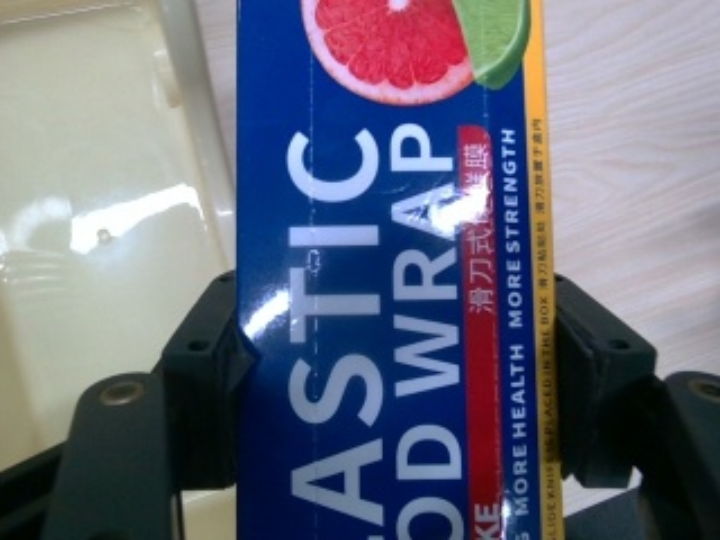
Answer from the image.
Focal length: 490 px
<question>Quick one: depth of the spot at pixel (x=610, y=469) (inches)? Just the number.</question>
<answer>3.1</answer>
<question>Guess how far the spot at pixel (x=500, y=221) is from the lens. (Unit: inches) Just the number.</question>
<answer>3.3</answer>
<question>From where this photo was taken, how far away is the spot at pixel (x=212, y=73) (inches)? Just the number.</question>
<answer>12.5</answer>
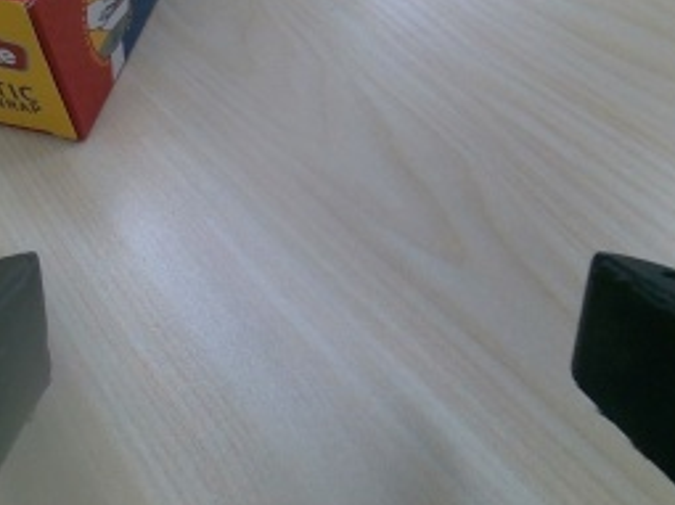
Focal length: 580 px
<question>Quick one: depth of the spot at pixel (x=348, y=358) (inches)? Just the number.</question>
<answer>6.0</answer>
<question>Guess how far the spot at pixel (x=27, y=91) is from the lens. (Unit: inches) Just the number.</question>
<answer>6.1</answer>
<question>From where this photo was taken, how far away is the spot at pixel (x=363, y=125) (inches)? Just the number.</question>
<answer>7.5</answer>
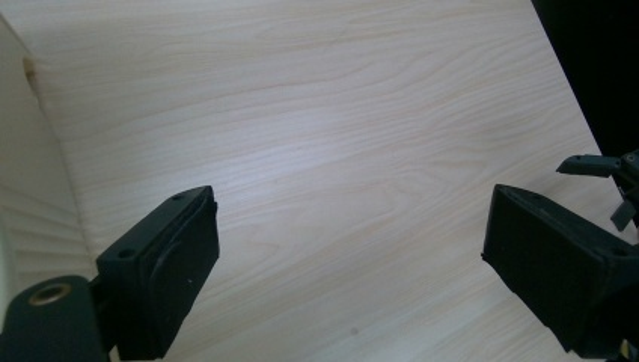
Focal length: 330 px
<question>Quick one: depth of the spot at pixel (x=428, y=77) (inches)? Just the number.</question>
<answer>13.8</answer>
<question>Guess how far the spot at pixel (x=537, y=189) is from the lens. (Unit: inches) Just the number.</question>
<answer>14.6</answer>
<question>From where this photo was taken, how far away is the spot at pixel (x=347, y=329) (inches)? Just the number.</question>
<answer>10.6</answer>
